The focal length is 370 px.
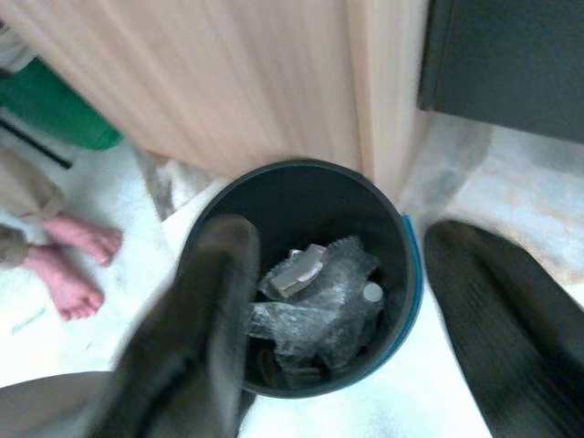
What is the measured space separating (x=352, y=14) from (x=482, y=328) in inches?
8.81

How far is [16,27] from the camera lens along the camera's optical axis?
514 millimetres

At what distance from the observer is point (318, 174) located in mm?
457

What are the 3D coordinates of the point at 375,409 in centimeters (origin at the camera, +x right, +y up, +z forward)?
(13.6, -31.3, 59.1)

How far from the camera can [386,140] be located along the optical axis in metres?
0.399

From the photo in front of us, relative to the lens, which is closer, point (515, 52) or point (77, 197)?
point (515, 52)

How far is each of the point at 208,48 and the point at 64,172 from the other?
873mm

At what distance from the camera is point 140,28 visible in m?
0.365

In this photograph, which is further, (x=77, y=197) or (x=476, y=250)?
(x=77, y=197)

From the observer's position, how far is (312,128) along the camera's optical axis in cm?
38.7

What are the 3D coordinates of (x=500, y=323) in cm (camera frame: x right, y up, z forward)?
(3.8, -2.0, 6.7)

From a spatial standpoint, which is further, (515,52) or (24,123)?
(24,123)

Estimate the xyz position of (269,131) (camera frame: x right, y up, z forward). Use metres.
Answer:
(-0.026, 0.100, 0.440)

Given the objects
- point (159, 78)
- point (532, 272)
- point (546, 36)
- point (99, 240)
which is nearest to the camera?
point (532, 272)

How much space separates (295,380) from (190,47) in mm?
418

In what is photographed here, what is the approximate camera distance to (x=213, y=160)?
64.6 cm

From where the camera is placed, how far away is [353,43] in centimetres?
25.8

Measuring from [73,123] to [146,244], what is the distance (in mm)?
345

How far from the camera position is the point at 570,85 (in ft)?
1.235

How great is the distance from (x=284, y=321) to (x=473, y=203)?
41.8 centimetres

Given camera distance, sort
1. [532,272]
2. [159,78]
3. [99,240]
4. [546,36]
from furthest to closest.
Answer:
[99,240]
[159,78]
[546,36]
[532,272]

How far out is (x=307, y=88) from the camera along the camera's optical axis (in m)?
0.329

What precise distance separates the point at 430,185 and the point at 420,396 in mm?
378
